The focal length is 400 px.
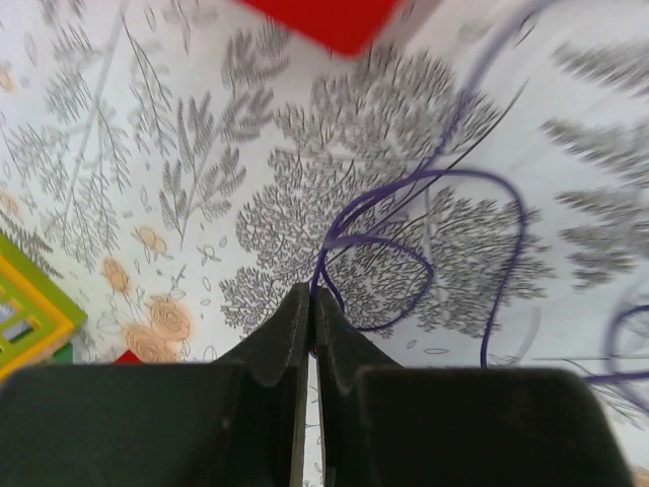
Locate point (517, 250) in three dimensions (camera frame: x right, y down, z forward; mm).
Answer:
(64, 1, 125)

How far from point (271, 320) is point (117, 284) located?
15.7 centimetres

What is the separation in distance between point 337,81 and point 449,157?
0.138 ft

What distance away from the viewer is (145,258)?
203 mm

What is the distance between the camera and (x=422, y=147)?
12.3 centimetres

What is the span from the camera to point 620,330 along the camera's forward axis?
12.4 centimetres

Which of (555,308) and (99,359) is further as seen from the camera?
(99,359)

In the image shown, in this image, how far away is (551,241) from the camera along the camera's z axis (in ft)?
0.395

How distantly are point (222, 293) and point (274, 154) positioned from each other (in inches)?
3.10

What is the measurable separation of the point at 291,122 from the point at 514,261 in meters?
0.087

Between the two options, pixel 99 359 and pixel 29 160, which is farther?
pixel 99 359

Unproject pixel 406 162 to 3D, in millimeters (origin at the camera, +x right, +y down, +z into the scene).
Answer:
(29, -27, 127)

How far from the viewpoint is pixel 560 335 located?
0.133 meters

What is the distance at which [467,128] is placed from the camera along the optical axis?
115 millimetres

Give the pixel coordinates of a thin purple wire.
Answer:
(454,172)

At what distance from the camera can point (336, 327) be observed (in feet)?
0.328

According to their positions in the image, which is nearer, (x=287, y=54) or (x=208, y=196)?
(x=287, y=54)

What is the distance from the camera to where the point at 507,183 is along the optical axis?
0.118 m
